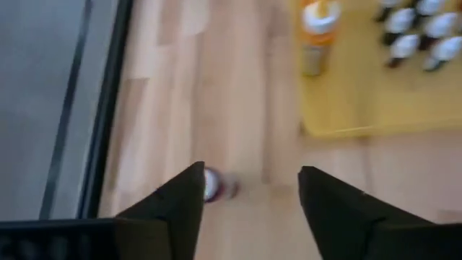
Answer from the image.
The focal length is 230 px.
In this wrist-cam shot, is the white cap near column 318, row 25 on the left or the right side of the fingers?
right
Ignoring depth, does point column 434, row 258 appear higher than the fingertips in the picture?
no
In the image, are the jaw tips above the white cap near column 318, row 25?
no
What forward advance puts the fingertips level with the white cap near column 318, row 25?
around 0.134 meters
